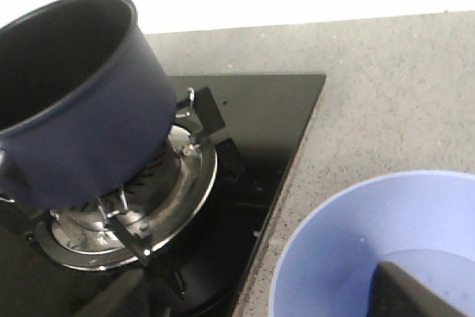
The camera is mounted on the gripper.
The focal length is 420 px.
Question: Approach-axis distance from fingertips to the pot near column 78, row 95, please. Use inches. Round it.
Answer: Close to 6 in.

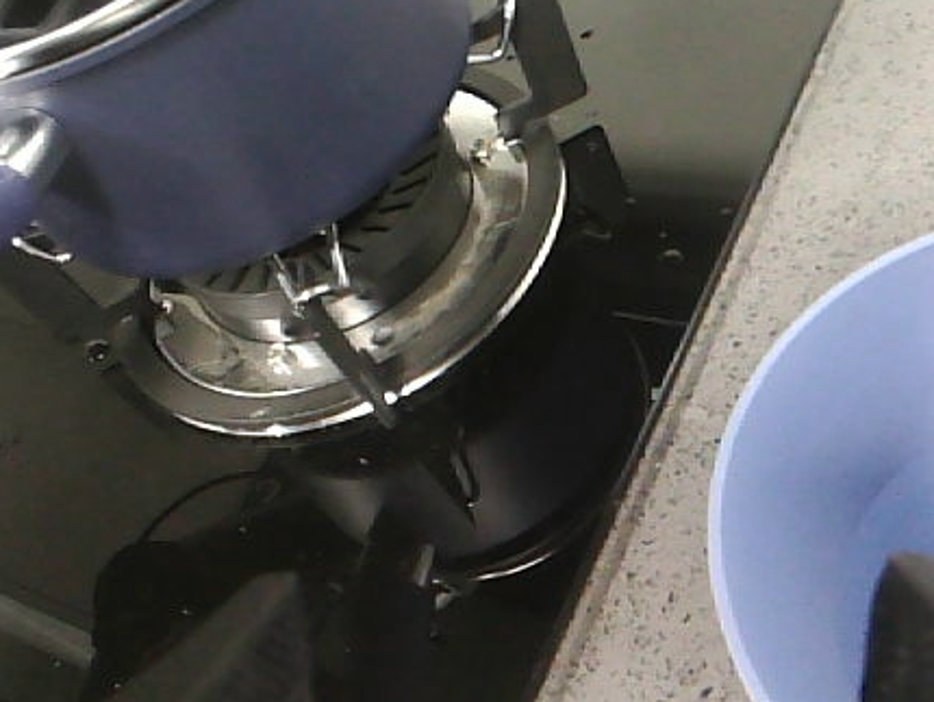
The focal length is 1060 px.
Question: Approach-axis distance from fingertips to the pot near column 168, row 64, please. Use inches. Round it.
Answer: Close to 7 in.

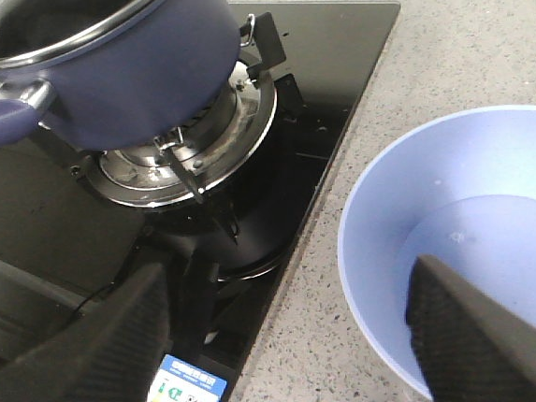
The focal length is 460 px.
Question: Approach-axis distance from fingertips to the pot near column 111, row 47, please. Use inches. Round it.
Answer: Close to 6 in.

